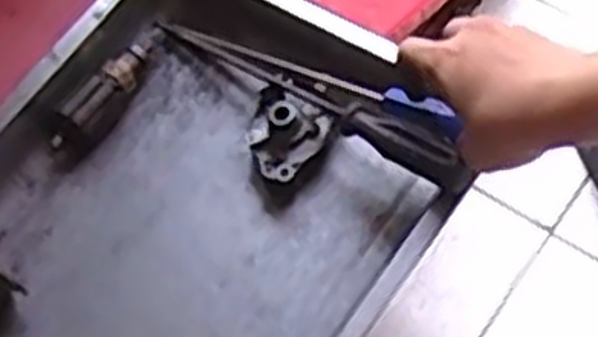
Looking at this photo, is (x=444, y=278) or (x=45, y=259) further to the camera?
(x=444, y=278)

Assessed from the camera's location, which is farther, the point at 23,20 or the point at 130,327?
the point at 23,20

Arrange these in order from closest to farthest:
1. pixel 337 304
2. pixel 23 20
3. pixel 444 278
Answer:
1. pixel 337 304
2. pixel 23 20
3. pixel 444 278

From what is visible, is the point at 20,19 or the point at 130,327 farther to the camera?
the point at 20,19

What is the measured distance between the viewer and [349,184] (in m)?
0.682

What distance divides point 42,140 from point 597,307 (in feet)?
1.455

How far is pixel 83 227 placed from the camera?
2.288ft

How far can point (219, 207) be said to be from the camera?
2.283 ft

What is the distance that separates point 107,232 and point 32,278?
0.056 meters

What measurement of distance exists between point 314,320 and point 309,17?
0.665 ft

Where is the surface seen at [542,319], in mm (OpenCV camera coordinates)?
(193, 120, 833)

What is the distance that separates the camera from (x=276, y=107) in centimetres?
68.0

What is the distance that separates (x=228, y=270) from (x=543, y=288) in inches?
11.76

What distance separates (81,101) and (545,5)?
0.472 m

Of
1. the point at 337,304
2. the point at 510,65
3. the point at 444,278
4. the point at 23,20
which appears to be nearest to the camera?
the point at 510,65

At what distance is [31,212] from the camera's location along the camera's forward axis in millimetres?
705

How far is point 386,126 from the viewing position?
64.0 cm

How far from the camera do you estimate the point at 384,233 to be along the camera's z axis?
0.673m

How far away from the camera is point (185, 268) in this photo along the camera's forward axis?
67.9 cm

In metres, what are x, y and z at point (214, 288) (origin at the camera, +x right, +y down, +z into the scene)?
(-0.053, 0.076, 0.672)

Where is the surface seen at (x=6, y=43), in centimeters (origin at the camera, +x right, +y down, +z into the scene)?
(-21.0, -8.9, 77.0)

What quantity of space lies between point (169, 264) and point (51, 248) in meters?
0.079

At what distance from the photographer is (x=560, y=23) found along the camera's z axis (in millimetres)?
966
